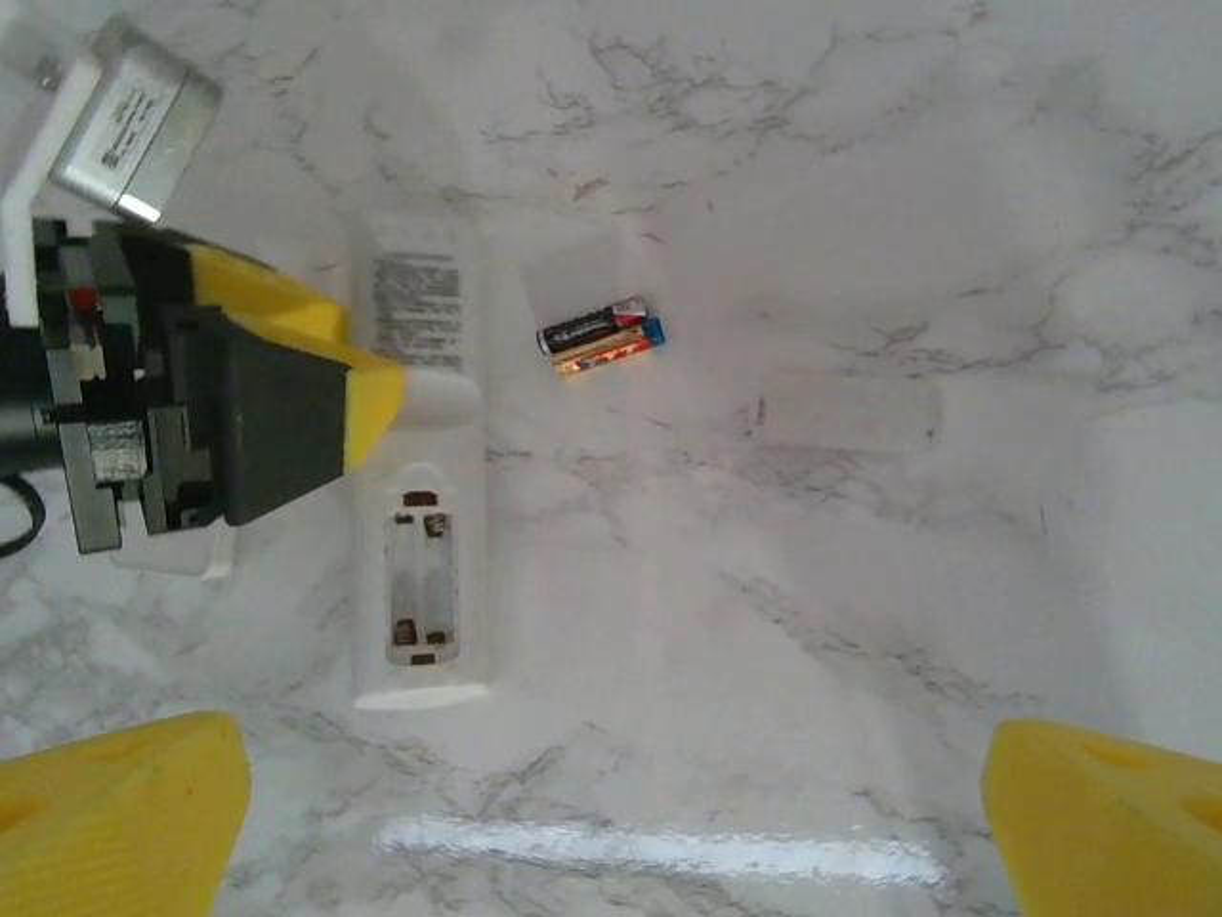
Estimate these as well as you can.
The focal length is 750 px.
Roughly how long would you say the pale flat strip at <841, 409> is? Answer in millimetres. 64 millimeters
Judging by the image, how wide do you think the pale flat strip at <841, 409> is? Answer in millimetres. 26 millimeters
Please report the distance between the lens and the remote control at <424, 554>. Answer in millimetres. 274 millimeters
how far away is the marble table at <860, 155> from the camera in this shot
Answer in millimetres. 268 millimeters
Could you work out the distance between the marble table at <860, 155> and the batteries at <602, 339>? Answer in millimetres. 113 millimeters
